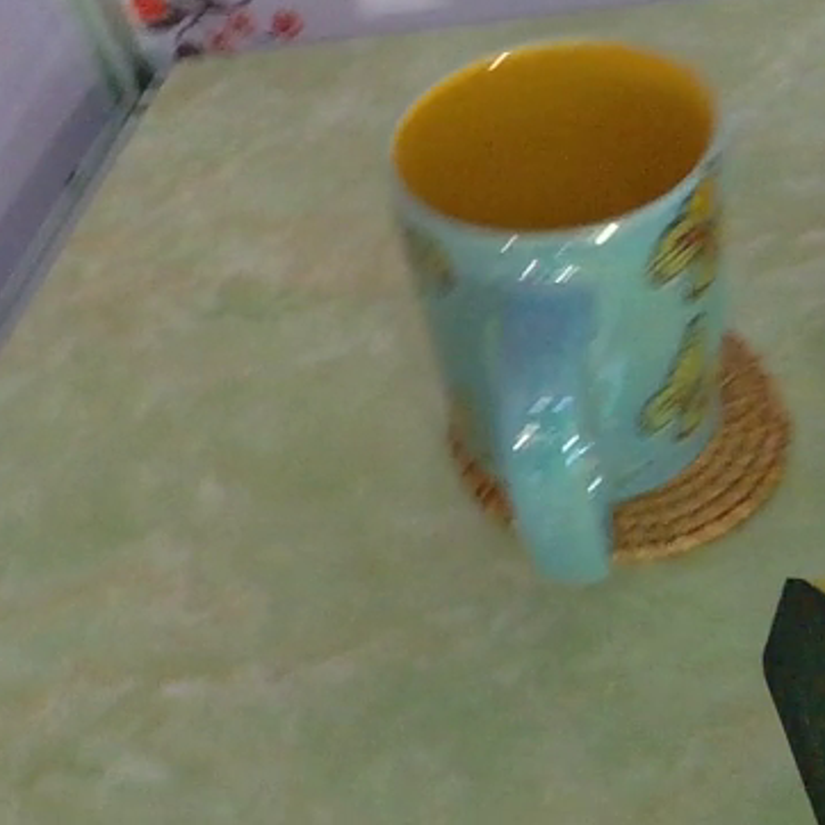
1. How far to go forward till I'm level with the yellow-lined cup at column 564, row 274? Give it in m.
0.104 m
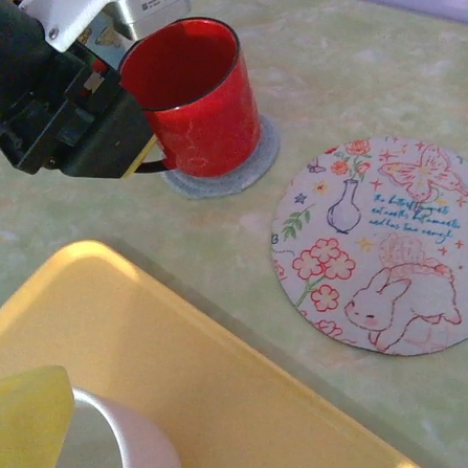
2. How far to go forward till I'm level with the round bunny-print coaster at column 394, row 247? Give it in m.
0.189 m
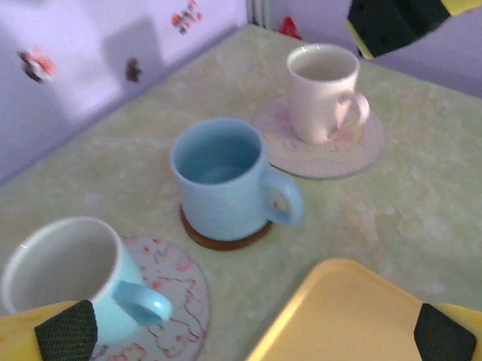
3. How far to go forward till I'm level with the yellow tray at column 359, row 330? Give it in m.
0.130 m
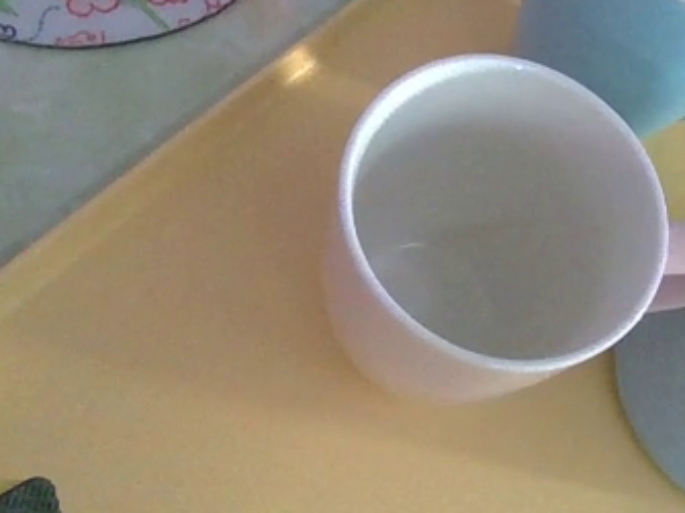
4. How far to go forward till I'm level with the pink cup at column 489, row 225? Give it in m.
0.163 m
